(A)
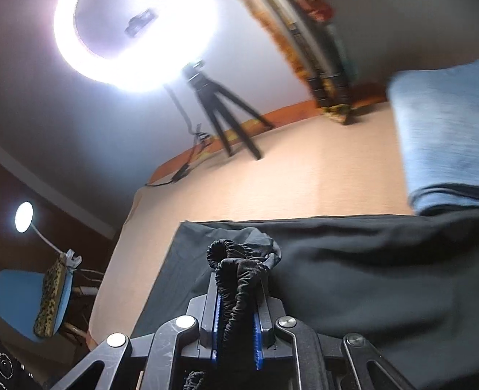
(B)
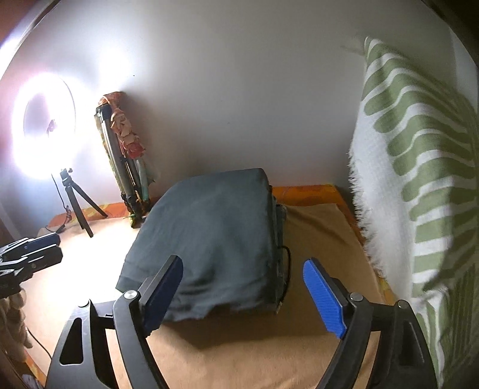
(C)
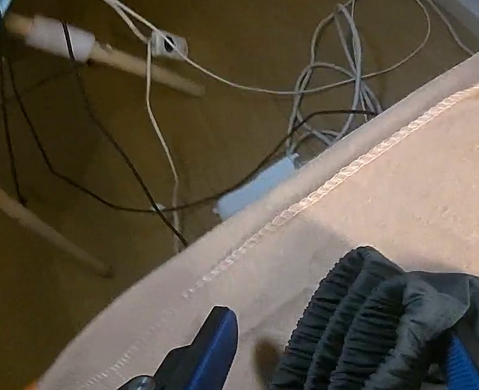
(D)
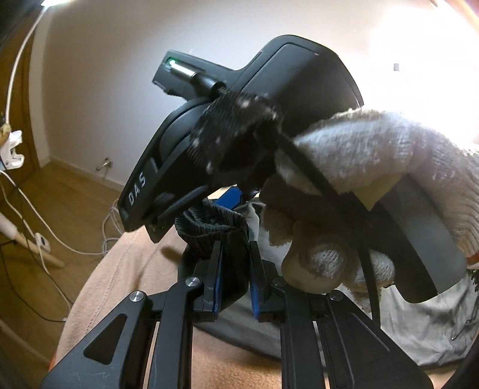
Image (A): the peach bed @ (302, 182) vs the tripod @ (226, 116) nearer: The peach bed.
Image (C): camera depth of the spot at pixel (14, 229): 77.6 cm.
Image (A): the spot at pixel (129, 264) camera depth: 49.4 cm.
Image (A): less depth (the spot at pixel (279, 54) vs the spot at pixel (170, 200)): The spot at pixel (279, 54).
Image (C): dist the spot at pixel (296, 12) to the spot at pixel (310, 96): 18.2 cm.
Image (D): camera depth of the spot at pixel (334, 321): 4.9 cm.
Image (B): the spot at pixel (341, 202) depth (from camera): 44.6 cm.
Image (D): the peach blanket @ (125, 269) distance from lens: 13.8 cm.
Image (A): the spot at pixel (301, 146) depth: 36.7 cm.
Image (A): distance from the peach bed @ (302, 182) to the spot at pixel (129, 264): 44.1 cm.
